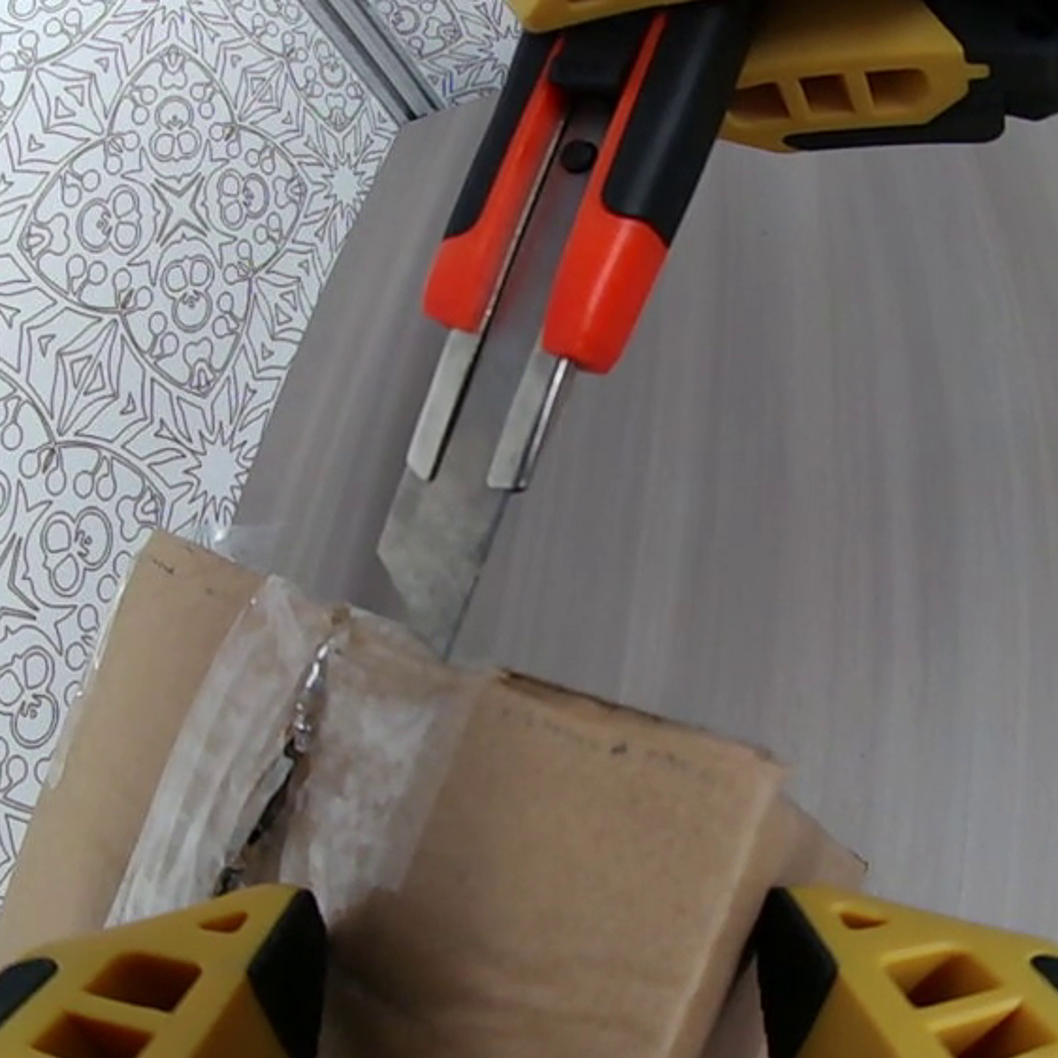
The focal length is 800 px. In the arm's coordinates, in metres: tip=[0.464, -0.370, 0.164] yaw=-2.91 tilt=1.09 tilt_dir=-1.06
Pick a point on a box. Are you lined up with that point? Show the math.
Box: pixel (561, 883)
Spot straight below the gripper: (551, 936)
Gap right in the image ≈ 0.005 m
Gap up in the image ≈ 0.006 m
Image right, in the arm's axes = (cos(yaw), sin(yaw)) = (cos(-2.91), sin(-2.91)) = (-0.973, -0.230)
Image up, in the arm's axes = (-sin(yaw), cos(yaw)) = (0.230, -0.973)
Move = gap right × image right + gap up × image up = 0.005 × (-0.973, -0.230) + 0.006 × (0.230, -0.973) = (-0.003, -0.007) m
New position = tip + move = (0.464, -0.370) + (-0.003, -0.007) = (0.461, -0.377) m
Length of the move = √((-0.003)² + (-0.007)²) = 0.008 m
Lined up (within 0.02 m)? 0.008 < 0.02, so yes
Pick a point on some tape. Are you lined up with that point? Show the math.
Tape: pixel (356, 755)
Spot straight below the gripper: (551, 936)
Gap right in the image ≈ -0.023 m
Gap up in the image ≈ 0.024 m
Image right, in the arm's axes = (cos(yaw), sin(yaw)) = (cos(-2.91), sin(-2.91)) = (-0.973, -0.230)
Image up, in the arm's axes = (-sin(yaw), cos(yaw)) = (0.230, -0.973)
Move = gap right × image right + gap up × image up = -0.023 × (-0.973, -0.230) + 0.024 × (0.230, -0.973) = (0.028, -0.018) m
New position = tip + move = (0.464, -0.370) + (0.028, -0.018) = (0.492, -0.388) m
Length of the move = √(0.028² + (-0.018)²) = 0.033 m
Lined up (within 0.02 m)? 0.033 ≥ 0.02, so no
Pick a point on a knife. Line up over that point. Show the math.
Knife: pixel (618, 189)
Spot straight below the gripper: (551, 936)
Gap right in the image ≈ 0.028 m
Gap up in the image ≈ 0.081 m
Image right, in the arm's axes = (cos(yaw), sin(yaw)) = (cos(-2.91), sin(-2.91)) = (-0.973, -0.230)
Image up, in the arm's axes = (-sin(yaw), cos(yaw)) = (0.230, -0.973)
Move = gap right × image right + gap up × image up = 0.028 × (-0.973, -0.230) + 0.081 × (0.230, -0.973) = (-0.009, -0.085) m
New position = tip + move = (0.464, -0.370) + (-0.009, -0.085) = (0.455, -0.455) m
Length of the move = √((-0.009)² + (-0.085)²) = 0.085 m
Already lined up (within 0.02 m)? 0.085 ≥ 0.02, so no
